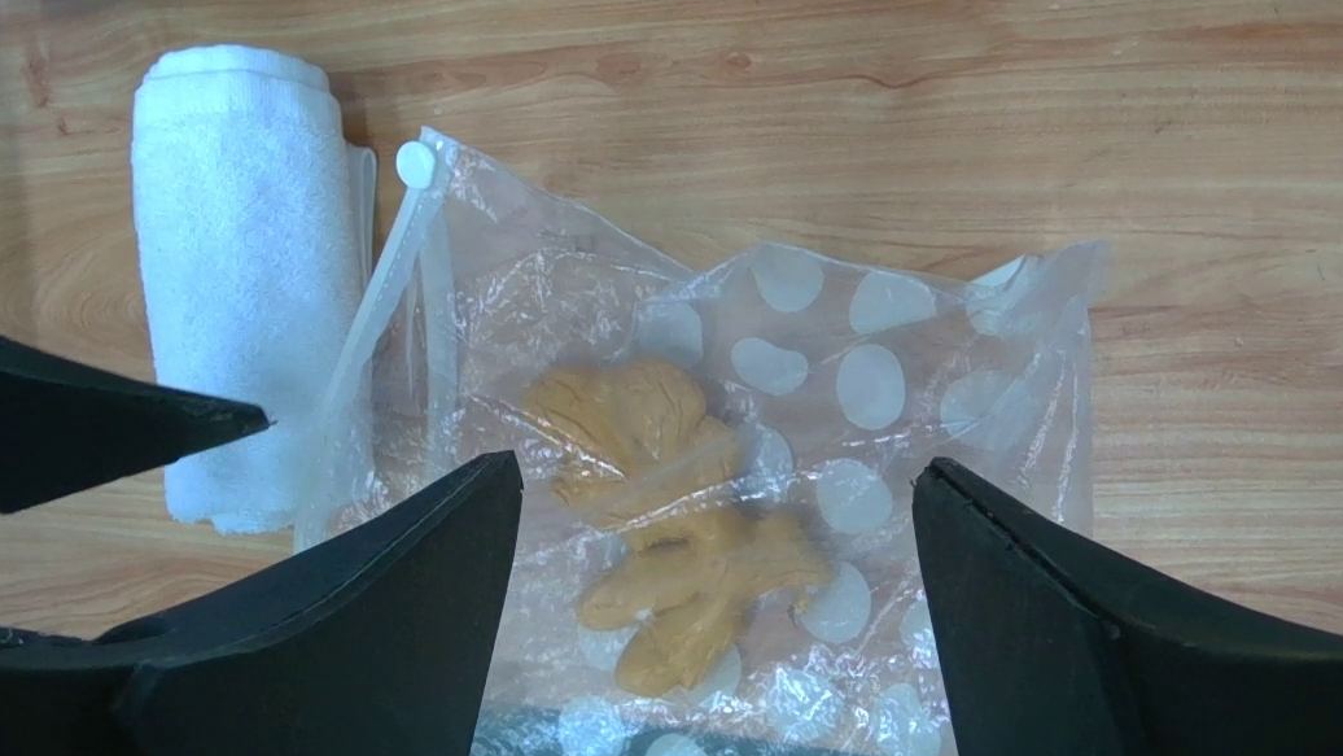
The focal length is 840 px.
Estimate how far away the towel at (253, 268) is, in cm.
32.0
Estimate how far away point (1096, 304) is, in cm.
28.6
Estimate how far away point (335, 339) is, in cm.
32.4
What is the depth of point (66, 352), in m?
0.42
